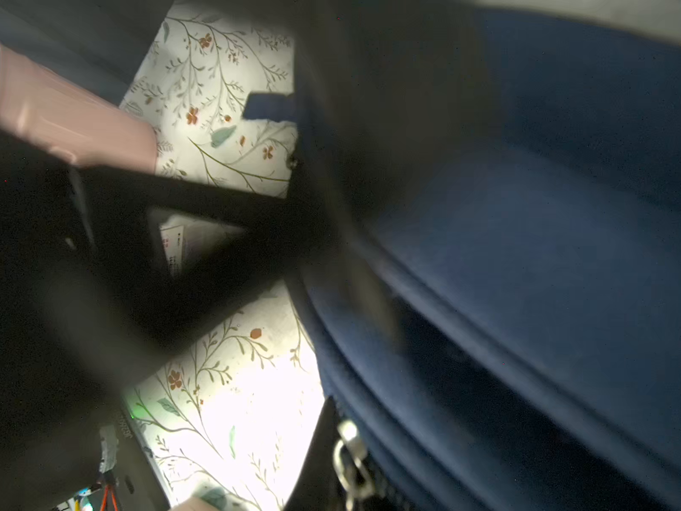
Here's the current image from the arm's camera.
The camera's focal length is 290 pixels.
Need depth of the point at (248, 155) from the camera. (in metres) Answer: Roughly 0.256 m from the viewpoint.
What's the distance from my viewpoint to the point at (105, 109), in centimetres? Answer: 27.4 cm, roughly.
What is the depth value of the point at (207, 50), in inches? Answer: 11.6 in.
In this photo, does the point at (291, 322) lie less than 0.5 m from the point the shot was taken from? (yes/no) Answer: yes
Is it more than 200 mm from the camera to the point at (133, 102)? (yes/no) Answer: yes
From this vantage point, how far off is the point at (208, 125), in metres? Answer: It's about 0.282 m away.
